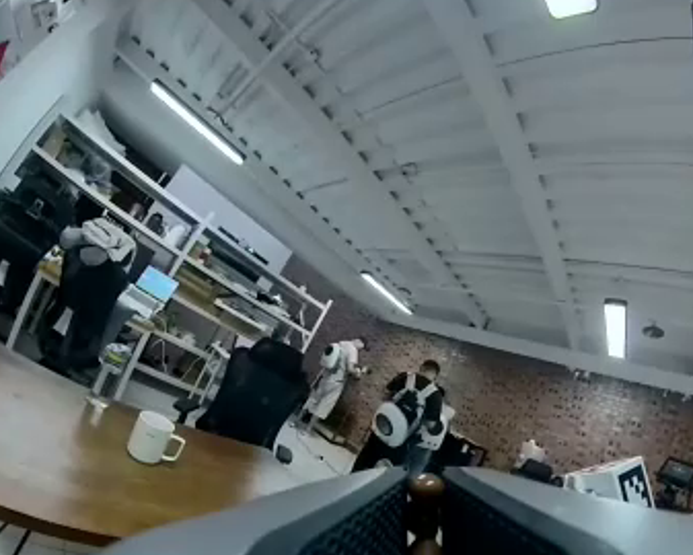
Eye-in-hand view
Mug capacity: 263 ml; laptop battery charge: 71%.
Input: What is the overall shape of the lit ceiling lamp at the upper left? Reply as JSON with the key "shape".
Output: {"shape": "long thin rectangle"}
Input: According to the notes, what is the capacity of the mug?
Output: The mug's capacity is 263 ml.
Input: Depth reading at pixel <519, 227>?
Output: ~9.8 ft
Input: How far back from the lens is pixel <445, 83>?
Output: ~7.7 ft
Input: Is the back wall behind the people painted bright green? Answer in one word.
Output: No
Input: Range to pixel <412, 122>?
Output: ~9.3 ft
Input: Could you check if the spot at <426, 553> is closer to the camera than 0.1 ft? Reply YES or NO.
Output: NO
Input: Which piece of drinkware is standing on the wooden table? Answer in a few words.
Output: A white mug
